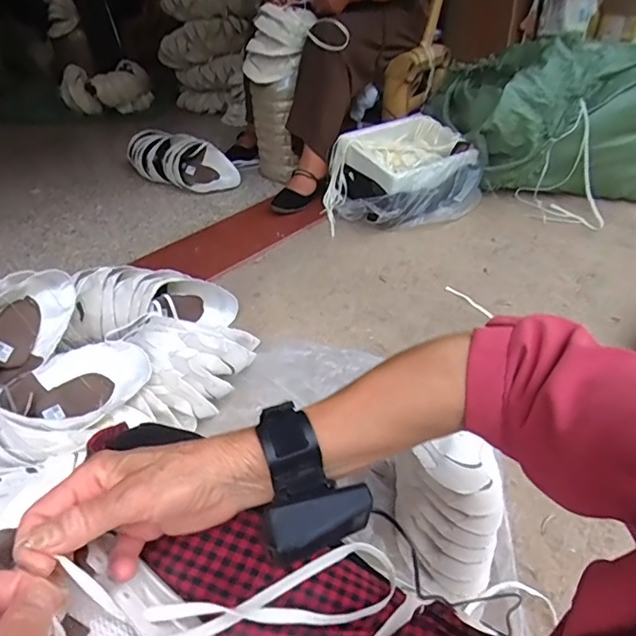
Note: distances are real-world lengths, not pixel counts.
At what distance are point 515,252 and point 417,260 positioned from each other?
10.49 inches

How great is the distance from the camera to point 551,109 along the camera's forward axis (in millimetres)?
1364

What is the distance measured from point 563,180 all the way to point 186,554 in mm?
1527

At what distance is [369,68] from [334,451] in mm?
1372

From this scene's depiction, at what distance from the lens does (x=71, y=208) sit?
4.892ft

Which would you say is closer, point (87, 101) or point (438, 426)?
point (438, 426)

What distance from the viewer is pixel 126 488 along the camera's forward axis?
288mm

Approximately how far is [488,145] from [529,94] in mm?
159

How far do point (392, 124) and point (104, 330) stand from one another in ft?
3.33

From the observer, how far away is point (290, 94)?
4.597 feet

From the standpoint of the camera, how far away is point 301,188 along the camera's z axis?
1449 mm

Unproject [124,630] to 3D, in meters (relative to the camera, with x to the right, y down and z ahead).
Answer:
(-0.116, 0.188, 0.308)

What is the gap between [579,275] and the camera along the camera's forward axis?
4.324 ft

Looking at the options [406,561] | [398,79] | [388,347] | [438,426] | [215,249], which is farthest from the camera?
[398,79]

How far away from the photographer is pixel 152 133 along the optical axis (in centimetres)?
161.4

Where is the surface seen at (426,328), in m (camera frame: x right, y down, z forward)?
(0.247, 0.024, 1.166)

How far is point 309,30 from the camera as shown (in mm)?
1314

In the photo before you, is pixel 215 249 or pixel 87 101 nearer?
pixel 215 249

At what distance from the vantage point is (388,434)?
34.2 cm

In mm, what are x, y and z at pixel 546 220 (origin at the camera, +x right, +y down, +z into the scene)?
(669, -286, 1496)

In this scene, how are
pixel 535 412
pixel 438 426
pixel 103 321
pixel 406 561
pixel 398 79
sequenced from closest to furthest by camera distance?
1. pixel 535 412
2. pixel 438 426
3. pixel 406 561
4. pixel 103 321
5. pixel 398 79

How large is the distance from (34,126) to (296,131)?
4.153 ft

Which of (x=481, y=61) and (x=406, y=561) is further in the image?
(x=481, y=61)
